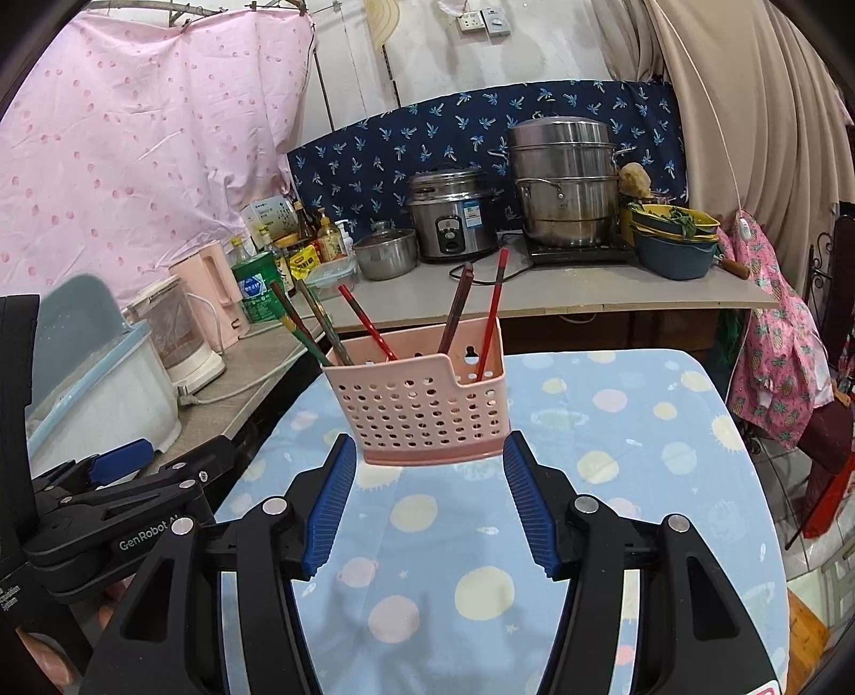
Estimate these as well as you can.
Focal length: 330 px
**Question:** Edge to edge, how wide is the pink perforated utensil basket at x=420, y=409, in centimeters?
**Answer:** about 17.9 cm

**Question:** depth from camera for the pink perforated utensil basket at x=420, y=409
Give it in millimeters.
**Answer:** about 339 mm

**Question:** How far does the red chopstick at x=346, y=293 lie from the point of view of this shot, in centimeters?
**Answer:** about 35.8 cm

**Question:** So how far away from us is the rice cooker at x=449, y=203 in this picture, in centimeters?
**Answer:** about 80.6 cm

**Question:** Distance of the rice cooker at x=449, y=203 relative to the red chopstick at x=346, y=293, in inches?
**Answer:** about 22.8 in

